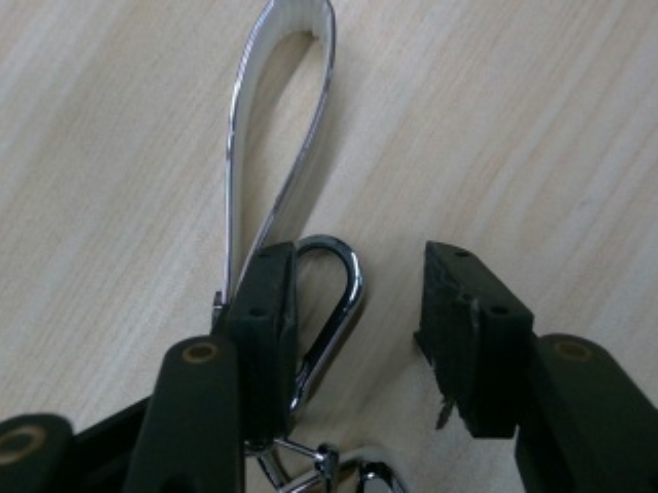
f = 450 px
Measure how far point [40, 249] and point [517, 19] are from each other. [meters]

0.139

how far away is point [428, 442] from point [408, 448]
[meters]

0.005

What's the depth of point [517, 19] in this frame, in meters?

0.115

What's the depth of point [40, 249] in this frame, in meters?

0.117

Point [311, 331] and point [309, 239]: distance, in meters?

0.023

